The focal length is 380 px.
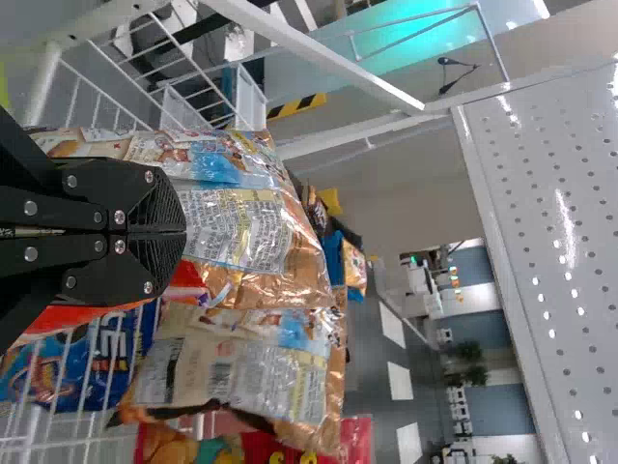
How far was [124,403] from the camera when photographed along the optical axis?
0.320m

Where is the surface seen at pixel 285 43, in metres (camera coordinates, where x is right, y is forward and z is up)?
(-0.028, 0.373, 0.184)

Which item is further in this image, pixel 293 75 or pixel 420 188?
pixel 293 75

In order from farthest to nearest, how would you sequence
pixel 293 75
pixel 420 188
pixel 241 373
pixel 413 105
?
1. pixel 293 75
2. pixel 420 188
3. pixel 413 105
4. pixel 241 373

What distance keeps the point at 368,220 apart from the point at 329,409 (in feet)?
5.037

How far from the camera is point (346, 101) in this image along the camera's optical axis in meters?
1.948

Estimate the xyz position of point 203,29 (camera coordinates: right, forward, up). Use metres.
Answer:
(-0.544, 1.867, 0.992)

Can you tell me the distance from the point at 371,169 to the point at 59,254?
1641 millimetres

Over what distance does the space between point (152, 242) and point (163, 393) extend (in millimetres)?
235

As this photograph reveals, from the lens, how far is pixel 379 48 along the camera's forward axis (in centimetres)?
190.3

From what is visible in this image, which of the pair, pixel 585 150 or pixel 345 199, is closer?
pixel 585 150

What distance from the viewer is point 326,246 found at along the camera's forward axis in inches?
60.64

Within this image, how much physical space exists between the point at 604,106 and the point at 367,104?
1571 millimetres

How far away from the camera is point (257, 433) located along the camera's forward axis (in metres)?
0.351

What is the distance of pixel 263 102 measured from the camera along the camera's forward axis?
1984 mm

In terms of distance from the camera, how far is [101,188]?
12.1cm

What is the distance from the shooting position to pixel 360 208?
1.771 m

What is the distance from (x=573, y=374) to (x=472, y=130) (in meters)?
0.267

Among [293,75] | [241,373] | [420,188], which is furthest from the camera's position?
[293,75]

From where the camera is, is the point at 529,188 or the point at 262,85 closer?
the point at 529,188

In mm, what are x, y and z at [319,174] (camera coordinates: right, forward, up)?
(27, 1761, 255)

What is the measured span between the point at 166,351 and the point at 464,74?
1.724 meters

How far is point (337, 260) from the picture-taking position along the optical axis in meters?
1.489
